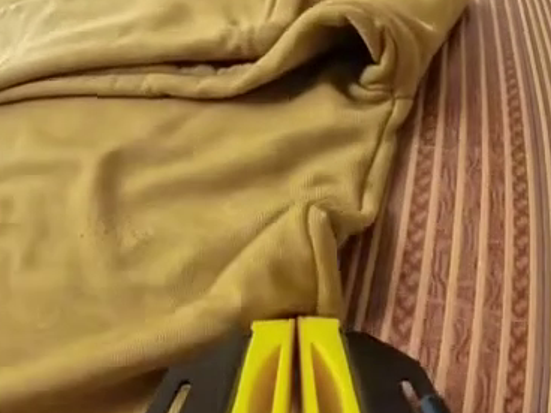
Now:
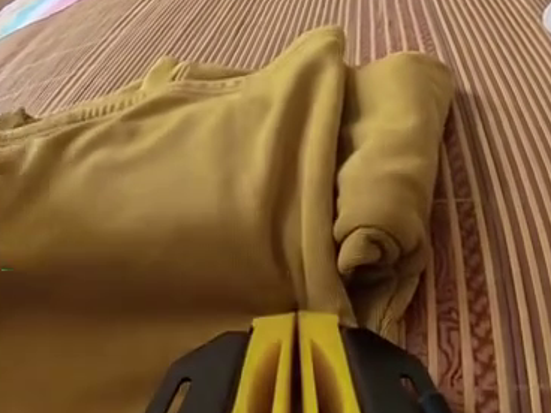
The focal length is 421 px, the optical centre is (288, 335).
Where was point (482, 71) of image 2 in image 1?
out of view
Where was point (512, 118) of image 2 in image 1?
out of view
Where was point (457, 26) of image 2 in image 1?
[541, 44]
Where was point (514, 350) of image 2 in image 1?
out of view
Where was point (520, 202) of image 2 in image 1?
out of view
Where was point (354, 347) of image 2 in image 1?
on the gripper
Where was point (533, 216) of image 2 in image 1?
out of view
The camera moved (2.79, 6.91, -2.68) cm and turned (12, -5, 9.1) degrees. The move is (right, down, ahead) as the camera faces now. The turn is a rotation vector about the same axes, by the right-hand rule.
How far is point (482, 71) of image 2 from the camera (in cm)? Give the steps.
Same point in image 1: out of view, so can't triangulate
Estimated depth ≈ 22.9 cm
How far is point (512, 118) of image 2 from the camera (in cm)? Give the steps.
Same point in image 1: out of view, so can't triangulate
Estimated depth ≈ 20.1 cm
